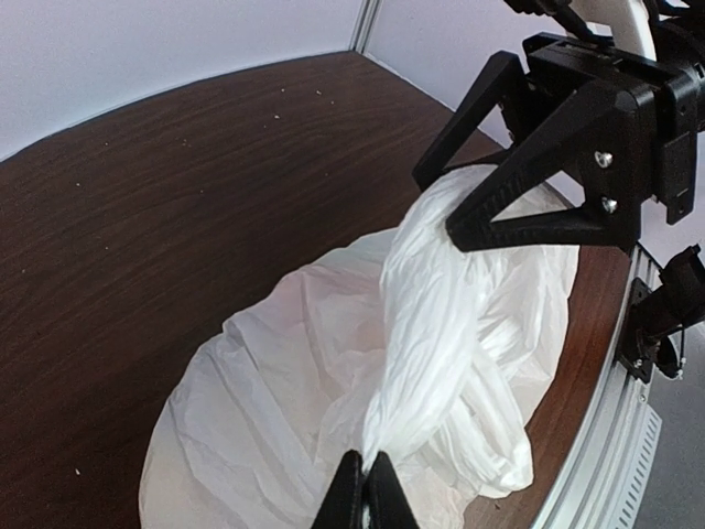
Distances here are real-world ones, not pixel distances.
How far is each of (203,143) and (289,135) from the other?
114mm

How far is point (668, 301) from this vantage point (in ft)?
1.217

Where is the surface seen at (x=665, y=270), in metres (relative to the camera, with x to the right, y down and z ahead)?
(0.393, -0.007, 0.368)

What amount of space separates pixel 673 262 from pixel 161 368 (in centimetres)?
56.6

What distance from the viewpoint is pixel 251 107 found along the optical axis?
482 millimetres

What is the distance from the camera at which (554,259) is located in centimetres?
15.3

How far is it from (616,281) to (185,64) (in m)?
0.758

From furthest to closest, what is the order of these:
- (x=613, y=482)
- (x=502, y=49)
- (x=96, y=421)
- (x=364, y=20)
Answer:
1. (x=364, y=20)
2. (x=502, y=49)
3. (x=613, y=482)
4. (x=96, y=421)

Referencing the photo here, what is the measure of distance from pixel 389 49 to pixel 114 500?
87.1 centimetres

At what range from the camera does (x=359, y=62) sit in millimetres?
672

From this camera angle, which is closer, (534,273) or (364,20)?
(534,273)

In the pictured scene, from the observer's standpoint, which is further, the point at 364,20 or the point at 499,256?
the point at 364,20

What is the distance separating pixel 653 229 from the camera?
0.538 meters

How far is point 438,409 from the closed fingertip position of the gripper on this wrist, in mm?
26

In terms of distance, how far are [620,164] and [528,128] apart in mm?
63

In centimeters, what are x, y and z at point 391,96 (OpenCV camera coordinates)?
(5.3, -31.9, 60.7)

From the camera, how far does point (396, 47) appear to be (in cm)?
70.1

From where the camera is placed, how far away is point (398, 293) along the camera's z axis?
12.0 cm

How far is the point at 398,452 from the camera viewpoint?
9.0 centimetres

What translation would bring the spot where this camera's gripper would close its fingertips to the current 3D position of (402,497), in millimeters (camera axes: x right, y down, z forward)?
(8, -6, -24)

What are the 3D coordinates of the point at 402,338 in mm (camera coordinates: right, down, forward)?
(12, 18, 106)

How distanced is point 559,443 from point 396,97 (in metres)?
0.586

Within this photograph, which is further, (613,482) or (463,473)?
(613,482)

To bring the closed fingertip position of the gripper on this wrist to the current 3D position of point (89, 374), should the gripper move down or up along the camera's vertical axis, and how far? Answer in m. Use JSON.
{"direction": "down", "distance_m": 0.025}

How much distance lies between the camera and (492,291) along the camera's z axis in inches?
5.29

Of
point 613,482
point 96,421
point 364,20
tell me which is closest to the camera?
point 96,421

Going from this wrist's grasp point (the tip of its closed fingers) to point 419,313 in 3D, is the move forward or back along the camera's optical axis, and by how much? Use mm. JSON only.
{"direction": "forward", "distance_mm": 19}
